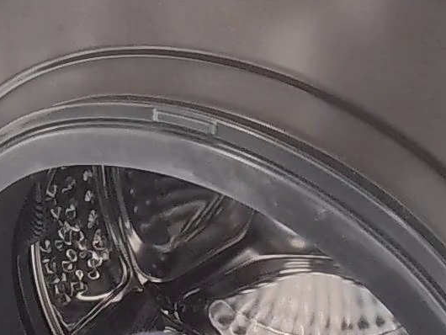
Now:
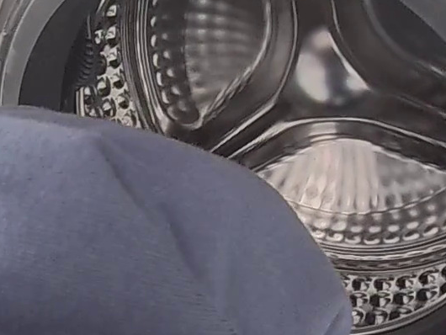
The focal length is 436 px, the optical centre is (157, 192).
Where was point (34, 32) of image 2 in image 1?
out of view
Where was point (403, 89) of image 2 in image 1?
hidden
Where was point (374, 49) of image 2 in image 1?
hidden
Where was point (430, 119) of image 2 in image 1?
hidden
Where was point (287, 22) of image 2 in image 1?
hidden
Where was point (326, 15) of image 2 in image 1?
hidden
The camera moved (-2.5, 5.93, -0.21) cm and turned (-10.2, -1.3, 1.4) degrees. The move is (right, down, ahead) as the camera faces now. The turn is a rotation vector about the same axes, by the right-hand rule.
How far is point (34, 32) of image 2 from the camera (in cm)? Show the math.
In image 1: out of view, so can't triangulate
Depth ≈ 21.4 cm
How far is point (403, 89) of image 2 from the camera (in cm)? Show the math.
In image 1: hidden, so can't triangulate
Depth ≈ 39.0 cm
